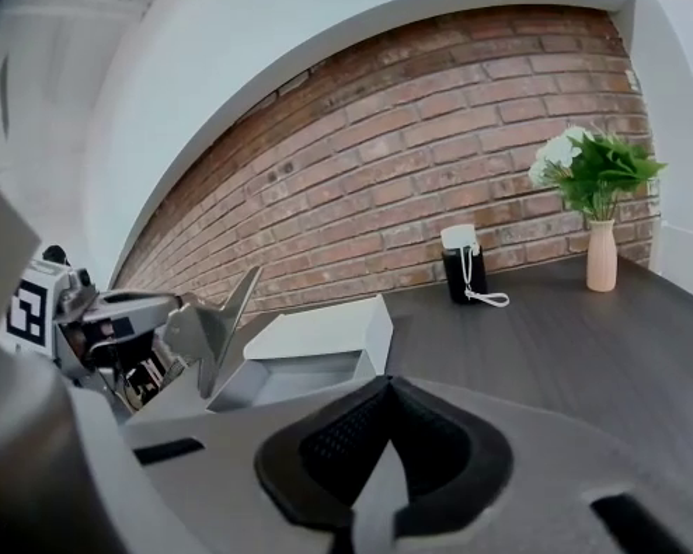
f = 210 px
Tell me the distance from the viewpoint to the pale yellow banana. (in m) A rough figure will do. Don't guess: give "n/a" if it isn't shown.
n/a
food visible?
No
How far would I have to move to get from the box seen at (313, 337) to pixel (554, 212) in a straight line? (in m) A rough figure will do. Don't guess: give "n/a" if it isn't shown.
About 0.60 m apart.
